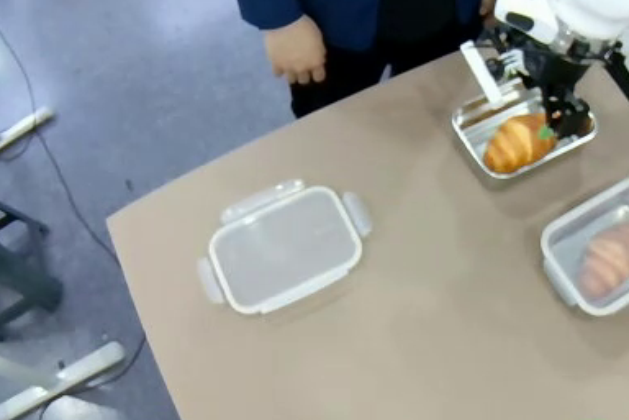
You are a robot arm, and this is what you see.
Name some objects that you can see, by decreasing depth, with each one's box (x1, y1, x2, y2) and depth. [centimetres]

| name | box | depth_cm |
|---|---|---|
| metal tray | [452, 79, 598, 184] | 82.8 |
| croissant | [483, 113, 555, 174] | 77.4 |
| clear plastic container | [198, 180, 370, 315] | 76.9 |

